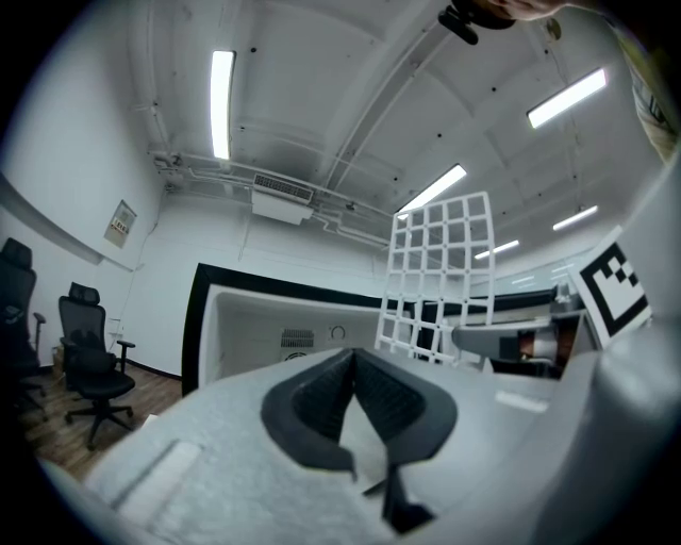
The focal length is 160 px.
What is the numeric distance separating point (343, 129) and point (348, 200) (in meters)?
1.016

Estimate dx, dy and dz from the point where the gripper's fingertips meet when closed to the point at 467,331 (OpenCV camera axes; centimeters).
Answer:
(12.1, 0.9, 2.7)

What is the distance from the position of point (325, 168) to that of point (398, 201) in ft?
5.372

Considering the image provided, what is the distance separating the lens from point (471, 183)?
228.6 centimetres

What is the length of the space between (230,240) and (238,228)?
0.846ft

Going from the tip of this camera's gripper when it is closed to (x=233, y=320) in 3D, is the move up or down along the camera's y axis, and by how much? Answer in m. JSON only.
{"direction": "down", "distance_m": 0.059}

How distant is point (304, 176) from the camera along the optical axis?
2428 millimetres

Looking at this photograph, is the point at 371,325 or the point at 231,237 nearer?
the point at 371,325

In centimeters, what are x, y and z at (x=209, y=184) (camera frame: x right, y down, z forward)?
(-251.1, -162.4, 225.8)

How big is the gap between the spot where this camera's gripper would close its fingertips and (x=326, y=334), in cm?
36.2

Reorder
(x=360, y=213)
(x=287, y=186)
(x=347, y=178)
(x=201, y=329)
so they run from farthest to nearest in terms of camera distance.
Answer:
1. (x=360, y=213)
2. (x=347, y=178)
3. (x=287, y=186)
4. (x=201, y=329)

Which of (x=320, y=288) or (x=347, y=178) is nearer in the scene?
(x=320, y=288)

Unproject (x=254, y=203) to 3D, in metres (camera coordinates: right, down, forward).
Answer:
(-1.427, -1.090, 2.277)

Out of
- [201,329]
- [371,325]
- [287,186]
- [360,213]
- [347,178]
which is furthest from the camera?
[360,213]

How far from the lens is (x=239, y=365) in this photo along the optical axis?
298mm

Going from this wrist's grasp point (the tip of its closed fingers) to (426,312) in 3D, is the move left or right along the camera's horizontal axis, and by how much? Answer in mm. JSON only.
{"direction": "right", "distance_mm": 170}

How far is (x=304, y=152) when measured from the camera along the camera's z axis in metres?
2.017

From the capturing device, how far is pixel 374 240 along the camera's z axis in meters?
3.045

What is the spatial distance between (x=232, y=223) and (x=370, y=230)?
2.631 meters

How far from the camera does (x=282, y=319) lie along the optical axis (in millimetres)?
385

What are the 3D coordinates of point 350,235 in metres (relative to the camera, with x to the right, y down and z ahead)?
(0.129, -0.672, 2.960)

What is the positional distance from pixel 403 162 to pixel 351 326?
2.749 metres

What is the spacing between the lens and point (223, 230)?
2.313m

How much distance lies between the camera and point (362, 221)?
3193 mm

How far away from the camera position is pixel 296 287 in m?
0.223

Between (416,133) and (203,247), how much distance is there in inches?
143.33
